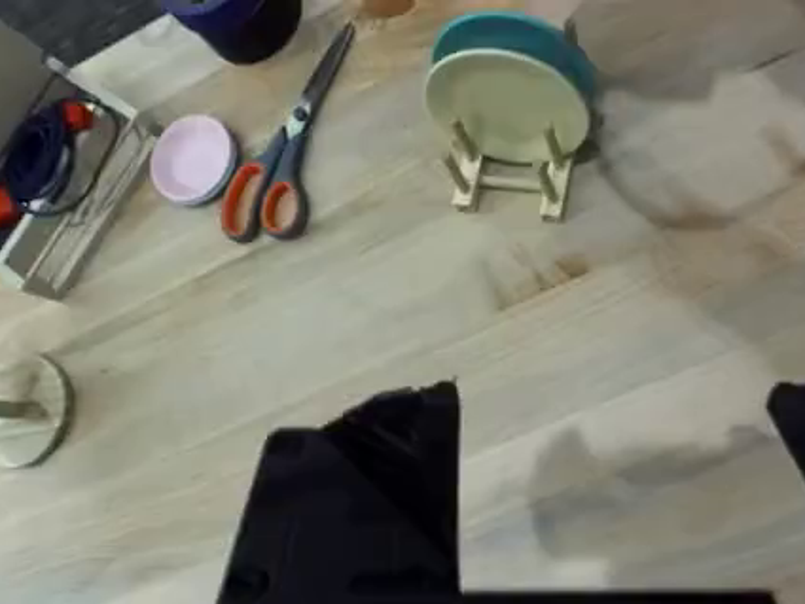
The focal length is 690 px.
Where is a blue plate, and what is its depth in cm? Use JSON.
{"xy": [512, 31], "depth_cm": 42.0}
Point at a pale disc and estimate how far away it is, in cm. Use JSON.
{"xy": [495, 91], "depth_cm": 45.7}
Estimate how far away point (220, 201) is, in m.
0.601
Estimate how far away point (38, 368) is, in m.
0.614
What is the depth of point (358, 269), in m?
0.551
